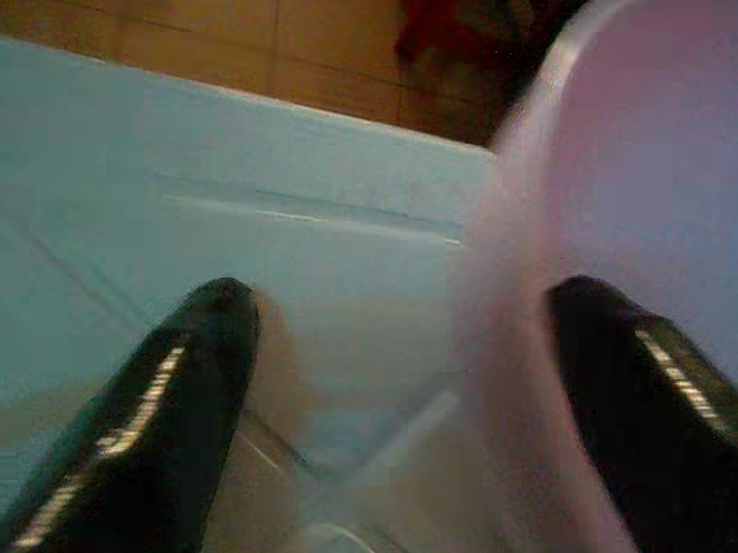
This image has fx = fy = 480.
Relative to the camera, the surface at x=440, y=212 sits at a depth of 0.125m.
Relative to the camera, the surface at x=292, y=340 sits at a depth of 0.107m.
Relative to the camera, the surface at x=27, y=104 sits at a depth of 0.100m.
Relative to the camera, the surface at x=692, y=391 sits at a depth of 0.063m.
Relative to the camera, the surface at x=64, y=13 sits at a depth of 0.857m.
